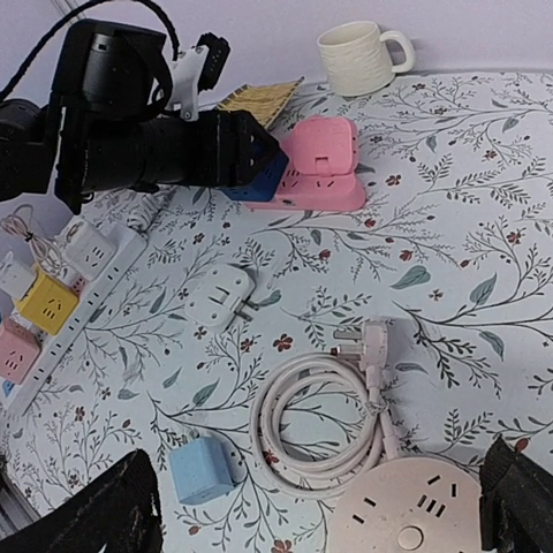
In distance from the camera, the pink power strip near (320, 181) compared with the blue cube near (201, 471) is farther.
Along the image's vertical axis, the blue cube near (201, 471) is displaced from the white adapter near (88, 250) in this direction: down.
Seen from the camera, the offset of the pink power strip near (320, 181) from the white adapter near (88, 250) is 280 mm right, 63 mm up and 40 mm back.
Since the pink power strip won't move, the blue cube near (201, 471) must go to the right in the image to meet it.
